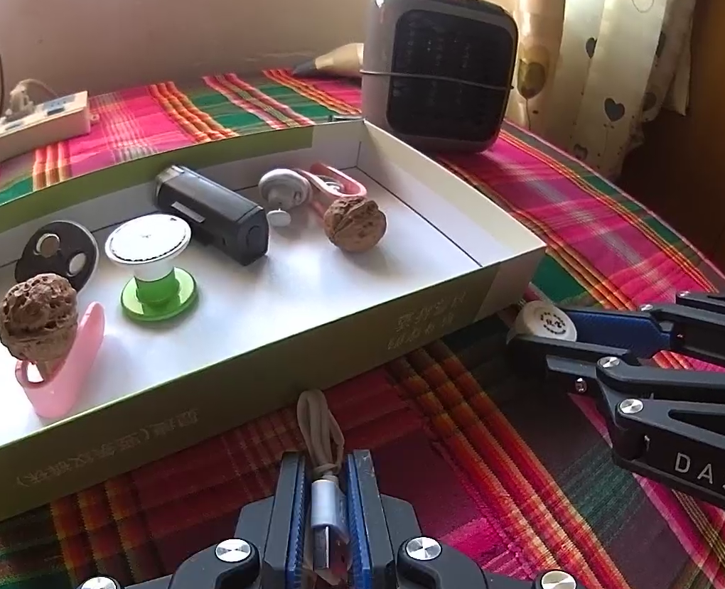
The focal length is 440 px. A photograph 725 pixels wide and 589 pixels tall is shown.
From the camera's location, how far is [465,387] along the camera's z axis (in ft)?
0.53

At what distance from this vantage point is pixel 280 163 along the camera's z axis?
0.25 meters

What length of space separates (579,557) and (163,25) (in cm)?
63.2

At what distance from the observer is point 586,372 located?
134 millimetres

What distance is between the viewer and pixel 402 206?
0.836ft

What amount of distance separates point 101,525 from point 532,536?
137 mm

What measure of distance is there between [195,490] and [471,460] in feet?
0.30

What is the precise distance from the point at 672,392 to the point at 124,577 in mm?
168

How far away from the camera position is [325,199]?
0.737 ft

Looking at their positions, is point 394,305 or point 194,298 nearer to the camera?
point 394,305

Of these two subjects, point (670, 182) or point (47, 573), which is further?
point (670, 182)

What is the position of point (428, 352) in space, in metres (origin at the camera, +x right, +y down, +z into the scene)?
(0.026, 0.023, 0.173)

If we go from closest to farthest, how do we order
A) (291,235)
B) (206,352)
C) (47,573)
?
1. (47,573)
2. (206,352)
3. (291,235)

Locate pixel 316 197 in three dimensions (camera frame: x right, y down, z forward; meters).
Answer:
(-0.024, -0.052, 0.229)

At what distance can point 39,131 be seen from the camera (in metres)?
0.28

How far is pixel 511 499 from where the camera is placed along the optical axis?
0.13 meters

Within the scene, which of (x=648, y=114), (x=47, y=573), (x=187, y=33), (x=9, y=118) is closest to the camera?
(x=47, y=573)

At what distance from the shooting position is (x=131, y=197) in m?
0.20

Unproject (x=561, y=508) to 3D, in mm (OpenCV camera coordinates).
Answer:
(72, 72, 129)

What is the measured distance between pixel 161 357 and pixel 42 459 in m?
0.07

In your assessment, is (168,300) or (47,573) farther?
(168,300)

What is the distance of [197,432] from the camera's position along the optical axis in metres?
0.12

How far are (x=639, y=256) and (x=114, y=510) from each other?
0.35 m
